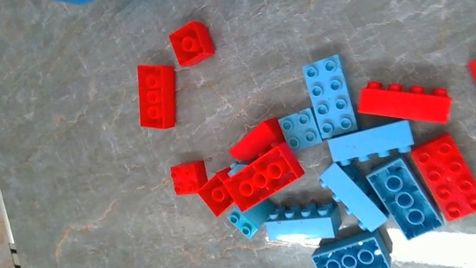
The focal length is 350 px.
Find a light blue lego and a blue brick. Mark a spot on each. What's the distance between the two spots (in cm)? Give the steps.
Light blue lego: pixel (361, 256), depth ≈ 30.7 cm
Blue brick: pixel (394, 183), depth ≈ 28.5 cm
Difference across the image ≈ 6.9 cm
Depth difference = 30.7 - 28.5 = 2.2 cm
Total distance = √(difference across the image² + depth difference²) = √(6.9² + 2.2²) = 7.2 cm
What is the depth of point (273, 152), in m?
0.286
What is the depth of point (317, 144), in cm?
32.0
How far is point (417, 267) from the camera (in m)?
0.309
